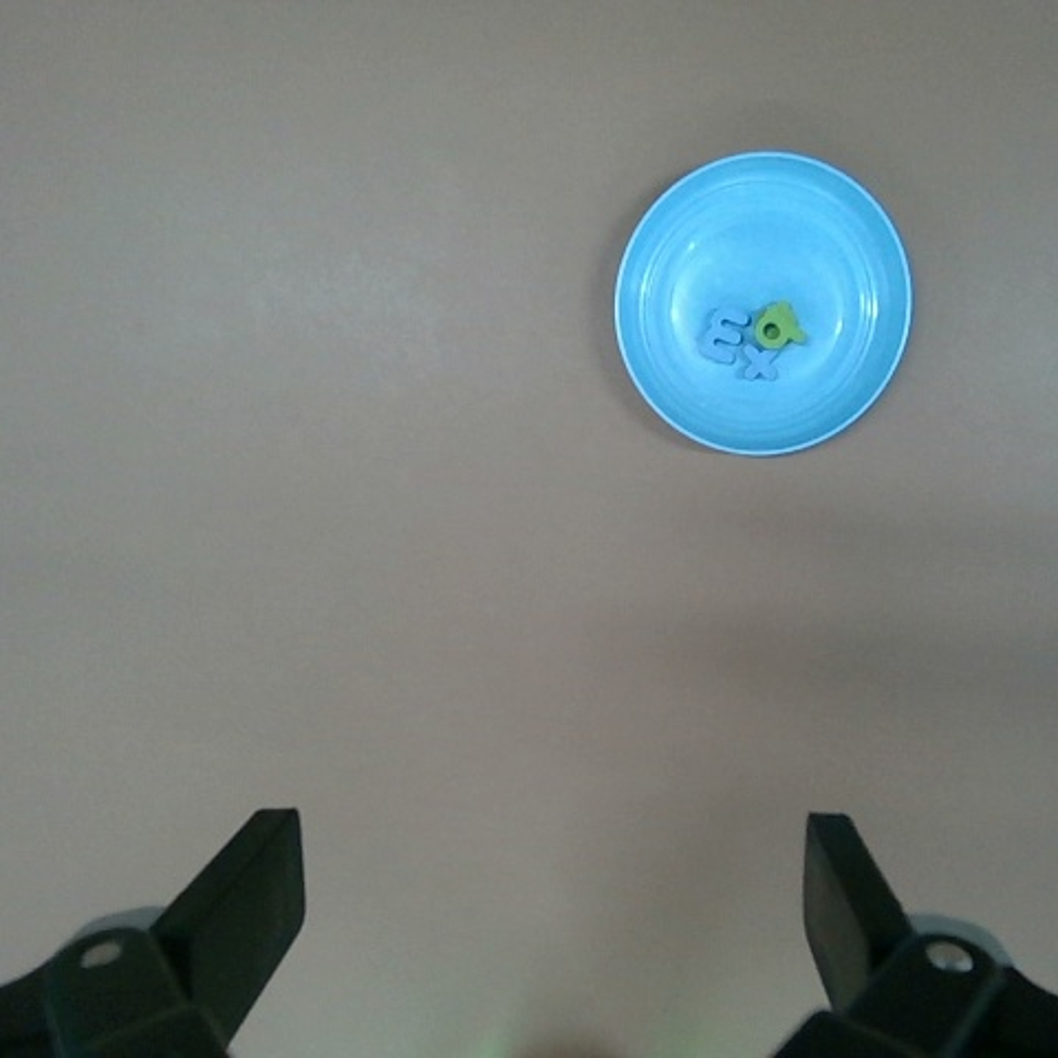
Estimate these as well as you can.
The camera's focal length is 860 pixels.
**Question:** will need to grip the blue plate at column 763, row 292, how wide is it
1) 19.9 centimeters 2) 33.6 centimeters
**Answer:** 1

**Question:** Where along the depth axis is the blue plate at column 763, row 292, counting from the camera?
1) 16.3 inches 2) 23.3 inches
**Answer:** 2

